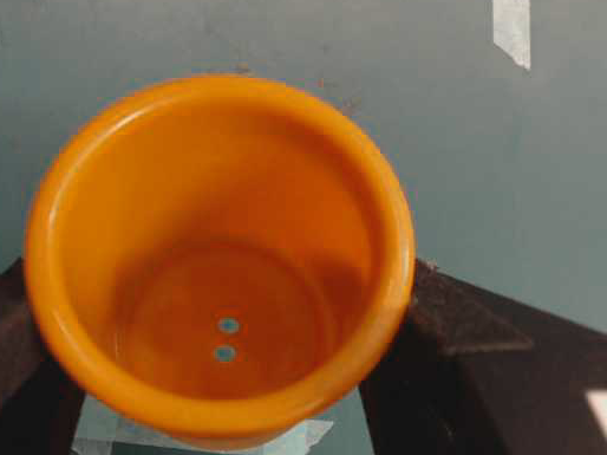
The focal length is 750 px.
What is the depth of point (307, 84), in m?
0.235
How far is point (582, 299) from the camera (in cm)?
22.4
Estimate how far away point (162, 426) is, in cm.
9.8
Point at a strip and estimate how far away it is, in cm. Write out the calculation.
Location: (511, 6)
Opposite edges: (492, 9), (531, 8)
Span in the image = √((531 - 492)² + (9 - 8)²) = 39 px
Real span ≈ 1.3 cm
Depth = focal length · real span / span in the image = 750 · 1.3 / 39 = 25.0 cm
